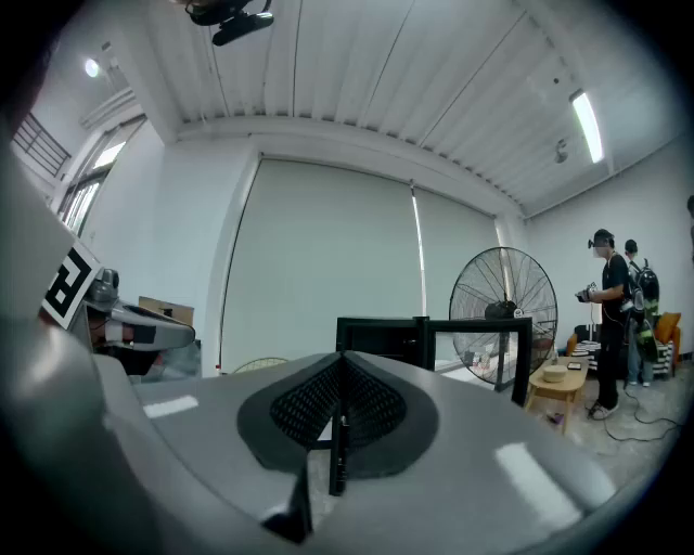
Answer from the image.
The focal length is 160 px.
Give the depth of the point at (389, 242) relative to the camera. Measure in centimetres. 145.2
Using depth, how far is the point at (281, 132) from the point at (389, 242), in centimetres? 148.3
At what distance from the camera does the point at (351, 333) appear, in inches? 27.4
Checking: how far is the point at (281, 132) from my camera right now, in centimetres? 122.4
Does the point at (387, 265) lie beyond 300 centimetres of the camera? no
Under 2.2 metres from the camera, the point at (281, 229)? yes
